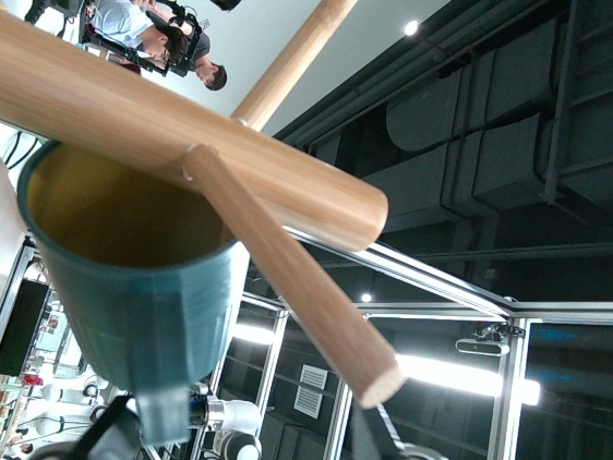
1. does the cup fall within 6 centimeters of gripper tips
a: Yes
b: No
b
